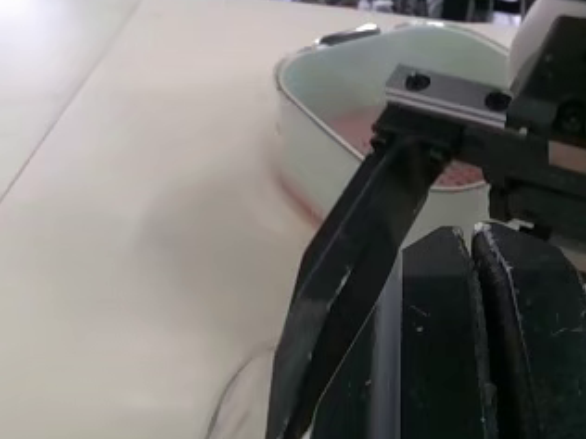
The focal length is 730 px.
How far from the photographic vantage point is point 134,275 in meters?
0.380

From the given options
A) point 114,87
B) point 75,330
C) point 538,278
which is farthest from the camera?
point 114,87

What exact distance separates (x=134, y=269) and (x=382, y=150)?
0.818 feet

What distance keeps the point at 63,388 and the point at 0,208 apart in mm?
133

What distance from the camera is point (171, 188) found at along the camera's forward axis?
0.434 m

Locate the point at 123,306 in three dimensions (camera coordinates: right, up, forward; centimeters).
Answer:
(-7.9, -4.1, 36.3)

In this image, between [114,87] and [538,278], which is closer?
[538,278]

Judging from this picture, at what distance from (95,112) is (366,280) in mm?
387

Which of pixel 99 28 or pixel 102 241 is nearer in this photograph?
pixel 102 241

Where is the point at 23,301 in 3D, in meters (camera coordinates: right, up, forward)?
(-0.125, -0.038, 0.365)

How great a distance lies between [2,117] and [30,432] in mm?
241

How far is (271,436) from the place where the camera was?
0.129 metres

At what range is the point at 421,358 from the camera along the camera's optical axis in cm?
6.5

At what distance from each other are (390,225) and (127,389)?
0.685ft

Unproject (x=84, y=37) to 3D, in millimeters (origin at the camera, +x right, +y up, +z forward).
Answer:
(-154, 136, 567)

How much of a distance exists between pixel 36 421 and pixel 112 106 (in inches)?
9.52

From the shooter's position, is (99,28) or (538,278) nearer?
(538,278)

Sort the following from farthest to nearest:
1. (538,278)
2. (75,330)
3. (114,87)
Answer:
(114,87)
(75,330)
(538,278)

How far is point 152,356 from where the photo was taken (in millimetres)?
339

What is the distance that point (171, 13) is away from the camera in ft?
1.985

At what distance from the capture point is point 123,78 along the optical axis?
1.724ft

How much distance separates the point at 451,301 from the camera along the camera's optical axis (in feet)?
0.233

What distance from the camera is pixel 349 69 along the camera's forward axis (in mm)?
446
